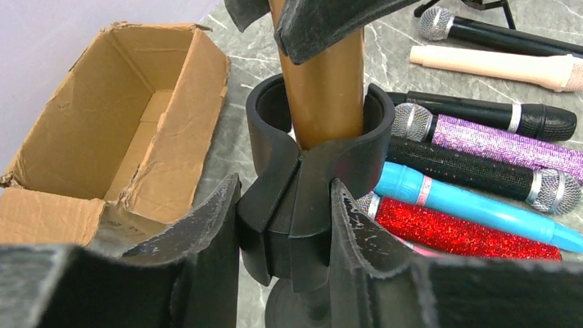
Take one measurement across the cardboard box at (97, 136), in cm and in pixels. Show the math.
Actual size ≈ 19.4 cm
Endpoints: (39, 118), (201, 169)
Apparent size = √((201 - 39)² + (169 - 118)²) = 170 px
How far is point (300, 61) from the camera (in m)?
0.106
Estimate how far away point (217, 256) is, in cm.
7.2
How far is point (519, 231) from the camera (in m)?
0.372
